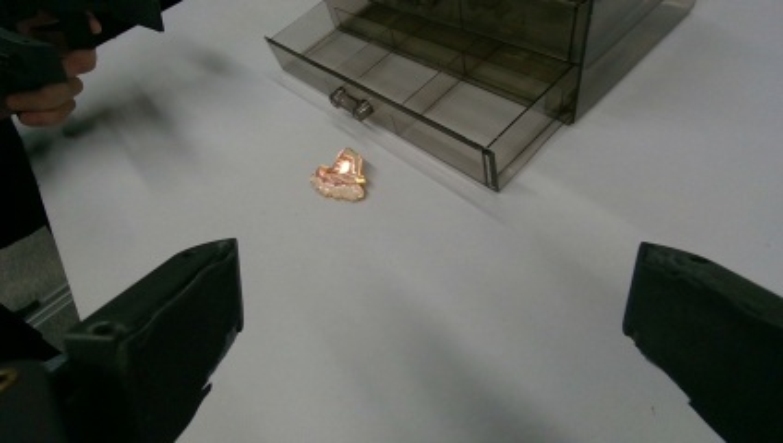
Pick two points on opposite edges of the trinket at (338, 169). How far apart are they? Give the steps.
Actual size ~ 2.8 cm
Opposite edges: (338, 154), (338, 198)
Size in the image = 198 - 154 = 44 px
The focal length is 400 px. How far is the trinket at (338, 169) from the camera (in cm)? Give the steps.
Depth = focal length * actual size / size in the image = 400 * 2.8 / 44 = 25.5 cm
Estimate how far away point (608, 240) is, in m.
0.183
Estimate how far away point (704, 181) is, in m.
0.188
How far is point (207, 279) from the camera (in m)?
0.066
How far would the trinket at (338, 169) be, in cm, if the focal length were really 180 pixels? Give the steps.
Depth = focal length * actual size / size in the image = 180 * 2.8 / 44 = 11.5 cm
